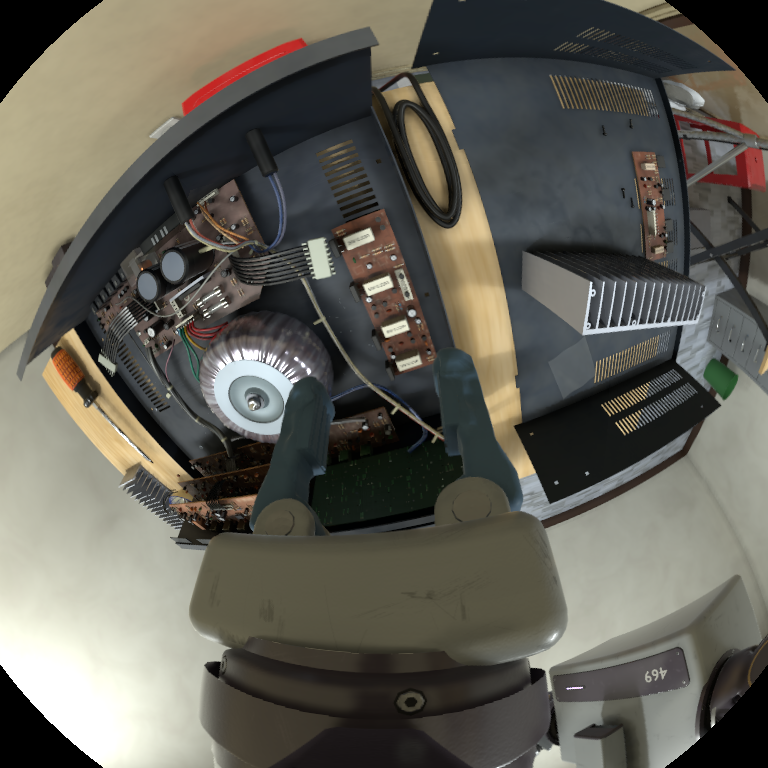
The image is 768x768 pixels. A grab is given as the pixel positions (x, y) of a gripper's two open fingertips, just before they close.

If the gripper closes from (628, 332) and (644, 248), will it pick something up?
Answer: Yes

